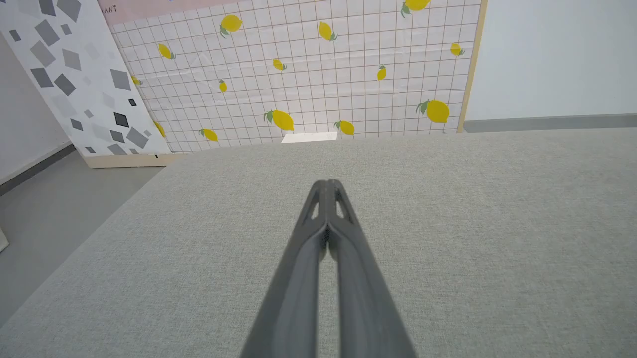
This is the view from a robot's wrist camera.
Give me the depth of the point at x=398, y=54. Measure in m.
0.816m
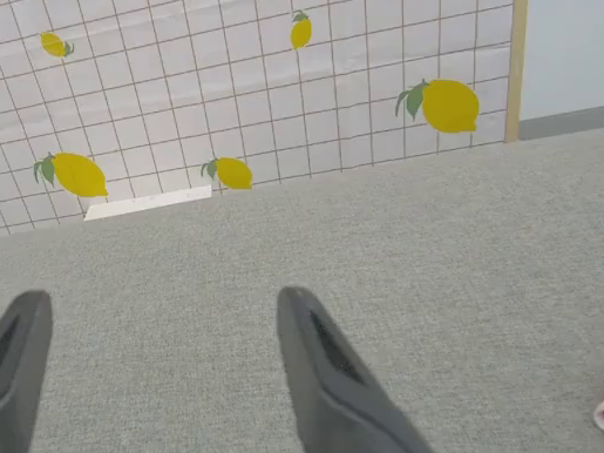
Give me the depth of the point at x=394, y=444. Measure in m.
0.091m
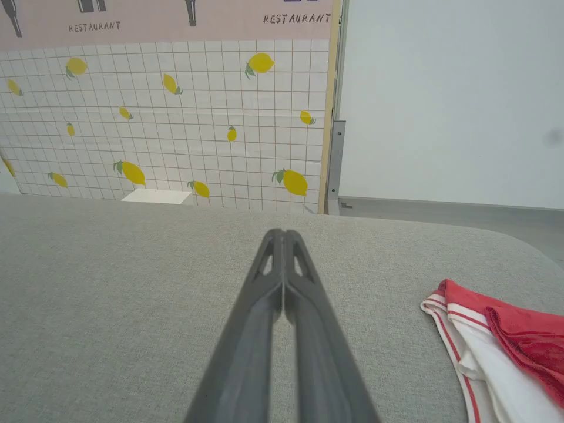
Give me the depth of the point at x=176, y=122. Measure in m.
0.941m
